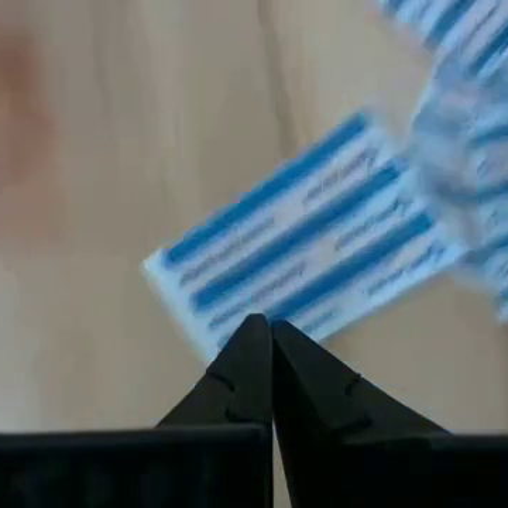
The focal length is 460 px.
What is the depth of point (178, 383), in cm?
16.2
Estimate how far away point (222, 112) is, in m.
0.150
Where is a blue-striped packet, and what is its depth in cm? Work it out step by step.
Location: (330, 239)
Edge pixels: (189, 337), (414, 182)
Span in pixels = √((414 − 189)² + (337 − 182)²) = 273 px
True span ≈ 8.9 cm
Depth = focal length × true span / span in pixels = 460 × 8.9 / 273 = 15.0 cm
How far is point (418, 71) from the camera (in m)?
0.137
